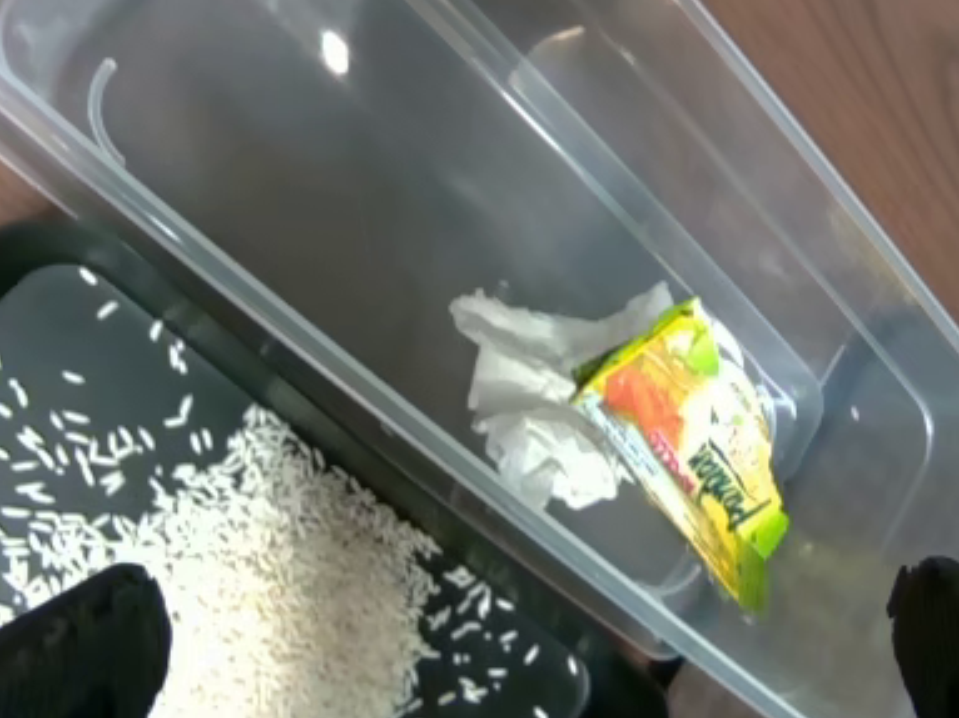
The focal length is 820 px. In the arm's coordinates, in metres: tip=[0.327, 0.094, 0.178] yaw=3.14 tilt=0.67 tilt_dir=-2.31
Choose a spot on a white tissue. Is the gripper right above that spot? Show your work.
White tissue: pixel (537, 343)
Spot straight below the gripper: (249, 430)
Offset right in the image ≈ 0.090 m
Offset up in the image ≈ 0.028 m
Image right, in the arm's axes = (cos(yaw), sin(yaw)) = (cos(3.14), sin(3.14)) = (-1.000, 0.002)
Image up, in the arm's axes = (-sin(yaw), cos(yaw)) = (-0.002, -1.000)
Move = offset right × image right + offset up × image up = 0.090 × (-1.000, 0.002) + 0.028 × (-0.002, -1.000) = (-0.090, -0.028) m
Goal = tip + move = (0.327, 0.094) + (-0.090, -0.028) = (0.237, 0.066) m
Distance to move = √((-0.090)² + (-0.028)²) = 0.094 m
Lined up (within 0.02 m)? 0.094 ≥ 0.02, so no
